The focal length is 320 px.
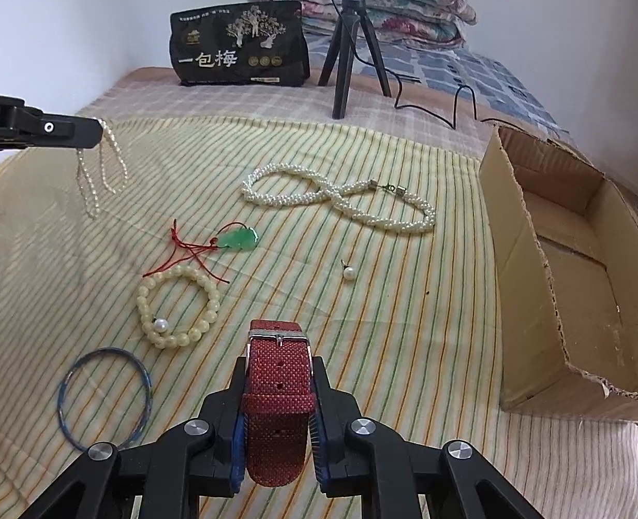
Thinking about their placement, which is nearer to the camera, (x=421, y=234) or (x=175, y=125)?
(x=421, y=234)

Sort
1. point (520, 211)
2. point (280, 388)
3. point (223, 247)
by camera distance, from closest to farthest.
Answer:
point (280, 388) → point (520, 211) → point (223, 247)

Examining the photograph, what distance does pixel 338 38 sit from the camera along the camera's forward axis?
0.39 meters

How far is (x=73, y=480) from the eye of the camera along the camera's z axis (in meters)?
0.04

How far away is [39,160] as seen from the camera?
0.32 m

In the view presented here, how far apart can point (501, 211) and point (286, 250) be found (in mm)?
172

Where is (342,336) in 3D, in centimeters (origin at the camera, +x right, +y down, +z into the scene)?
(1.4, 4.4, 18.0)

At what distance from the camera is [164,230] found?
0.23 meters

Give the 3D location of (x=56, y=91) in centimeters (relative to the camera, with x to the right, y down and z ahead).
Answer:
(-45.8, -32.5, 37.1)

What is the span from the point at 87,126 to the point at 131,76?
0.57 m

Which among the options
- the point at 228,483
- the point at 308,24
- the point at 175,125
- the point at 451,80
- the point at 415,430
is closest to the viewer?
the point at 228,483

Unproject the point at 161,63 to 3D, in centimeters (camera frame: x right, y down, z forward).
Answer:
(-37.2, -50.6, 62.0)

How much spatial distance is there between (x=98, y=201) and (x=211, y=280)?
0.556ft

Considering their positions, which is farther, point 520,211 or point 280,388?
point 520,211

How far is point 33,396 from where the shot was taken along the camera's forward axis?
0.431ft

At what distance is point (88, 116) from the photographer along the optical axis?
0.41 metres

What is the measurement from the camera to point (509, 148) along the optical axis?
27.6 cm

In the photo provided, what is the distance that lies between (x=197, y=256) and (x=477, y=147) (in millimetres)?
361

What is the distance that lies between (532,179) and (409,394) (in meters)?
0.28

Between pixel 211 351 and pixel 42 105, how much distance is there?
565 mm

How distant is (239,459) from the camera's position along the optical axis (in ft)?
0.22

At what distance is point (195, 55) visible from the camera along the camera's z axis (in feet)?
1.43

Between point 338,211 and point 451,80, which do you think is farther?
point 451,80
